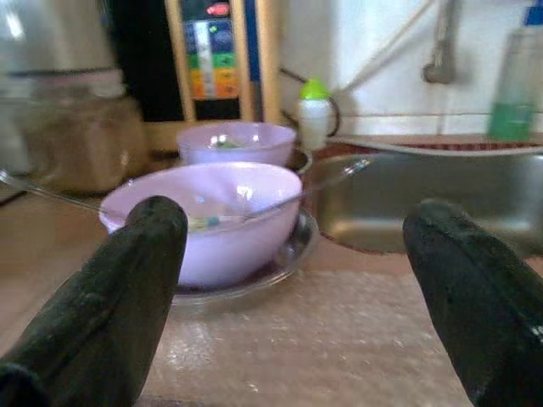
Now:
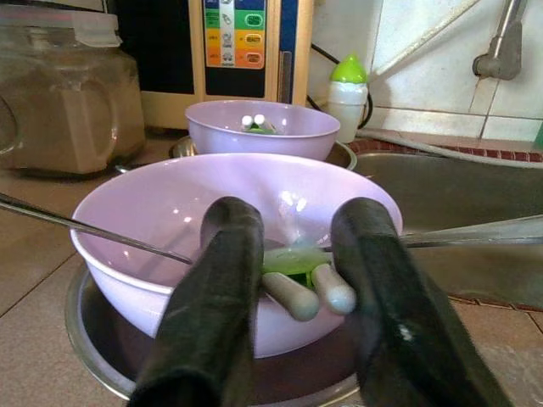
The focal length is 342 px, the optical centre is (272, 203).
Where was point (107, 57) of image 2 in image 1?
[115, 102]
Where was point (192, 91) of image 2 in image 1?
[183, 120]
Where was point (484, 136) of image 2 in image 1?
[442, 133]
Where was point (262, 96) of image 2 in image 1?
[240, 117]
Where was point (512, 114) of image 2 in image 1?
[464, 112]
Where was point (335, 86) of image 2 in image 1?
[302, 103]
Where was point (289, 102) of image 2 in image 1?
[262, 120]
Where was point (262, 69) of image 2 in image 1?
[237, 97]
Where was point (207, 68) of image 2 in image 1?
[194, 100]
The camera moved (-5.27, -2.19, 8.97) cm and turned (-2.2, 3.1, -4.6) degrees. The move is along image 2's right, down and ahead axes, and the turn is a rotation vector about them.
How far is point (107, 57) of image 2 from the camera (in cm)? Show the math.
Same point in image 1: (115, 102)
Lens distortion: small
Without the rotation = (115, 102) rotated by (2.2, -3.1, 4.6) degrees = (99, 71)
Shift in y = 71 − 57 = 14 px
Pixels from centre = 71 − 203 = -132 px
Depth = (focal length × move down − pixels from centre × move ahead) ÷ shift = (342 × (-2.19) − (-132) × 8.97) ÷ 14 = (-748.98 − (-1184.04)) ÷ 14 = 435.06 ÷ 14 = 31.1 cm
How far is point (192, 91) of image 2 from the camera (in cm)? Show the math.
Same point in image 1: (183, 120)
Lens distortion: small
Without the rotation = (183, 120) rotated by (2.2, -3.1, 4.6) degrees = (170, 97)
Shift in x = 170 − 192 = -22 px
Pixels from centre = 170 − 272 = -102 px
Depth = (focal length × move right − pixels from centre × move ahead) ÷ shift = (342 × (-5.27) − (-102) × 8.97) ÷ (-22) = (-1802.34 − (-914.94)) ÷ (-22) = -887.4 ÷ (-22) = 40.3 cm
